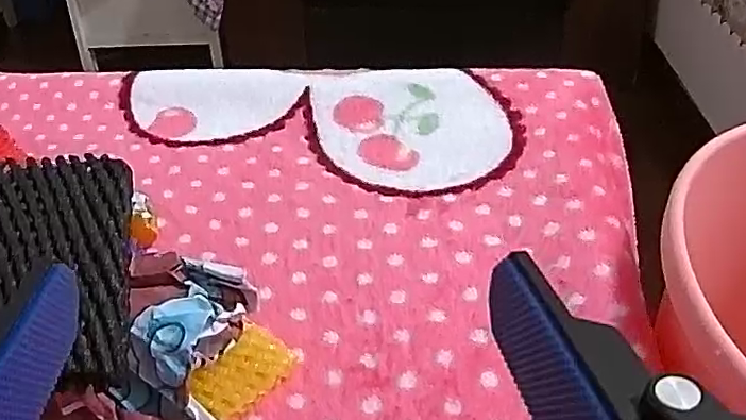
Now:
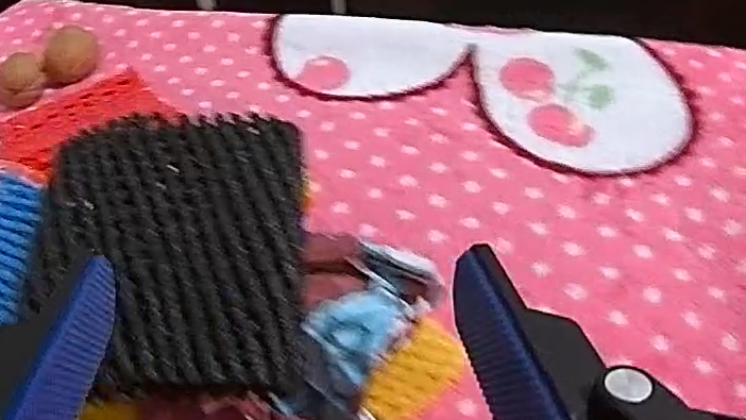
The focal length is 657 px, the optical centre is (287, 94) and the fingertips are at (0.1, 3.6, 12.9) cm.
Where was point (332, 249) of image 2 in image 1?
[157, 265]
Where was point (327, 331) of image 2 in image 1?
[151, 331]
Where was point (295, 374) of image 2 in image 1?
[127, 369]
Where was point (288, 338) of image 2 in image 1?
[117, 338]
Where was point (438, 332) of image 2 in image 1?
[265, 336]
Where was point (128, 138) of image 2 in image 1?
out of view
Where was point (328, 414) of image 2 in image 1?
[165, 407]
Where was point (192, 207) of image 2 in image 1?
[36, 234]
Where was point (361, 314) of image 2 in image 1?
[178, 315]
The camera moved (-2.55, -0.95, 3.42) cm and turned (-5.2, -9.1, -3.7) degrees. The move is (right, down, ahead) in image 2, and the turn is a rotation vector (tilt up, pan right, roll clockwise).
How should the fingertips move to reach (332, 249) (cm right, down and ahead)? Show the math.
In image 1: (157, 265)
Lens distortion: too large to triangulate
Depth ≈ 19.0 cm
Right of the camera = (x - centre x) · depth / focal length = (332 - 287) · 19.0 / 657 = 1.3 cm
Down from the camera = (y - centre y) · depth / focal length = (249 - 94) · 19.0 / 657 = 4.5 cm
Offset = (right, down, depth) - fingertips = (1.3, 4.5, 19.0) - (0.1, 3.6, 12.9) = (1.2, 0.9, 6.1) cm
If I closed now, would that point be between the fingertips? no
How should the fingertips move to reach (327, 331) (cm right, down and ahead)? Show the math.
In image 1: (151, 331)
Lens distortion: too large to triangulate
Depth ≈ 16.4 cm
Right of the camera ≈ 1.1 cm
Down from the camera ≈ 6.2 cm
Offset = (right, down, depth) - fingertips = (1.1, 6.2, 16.4) - (0.1, 3.6, 12.9) = (1.0, 2.6, 3.5) cm
If I closed now, would that point be between the fingertips? no
